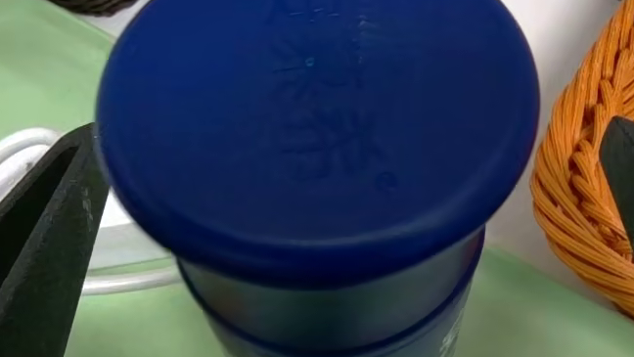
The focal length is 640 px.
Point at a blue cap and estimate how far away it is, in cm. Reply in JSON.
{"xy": [320, 99], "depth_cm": 6.7}
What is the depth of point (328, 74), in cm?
6.8
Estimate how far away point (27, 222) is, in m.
0.09
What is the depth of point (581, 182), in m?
0.16
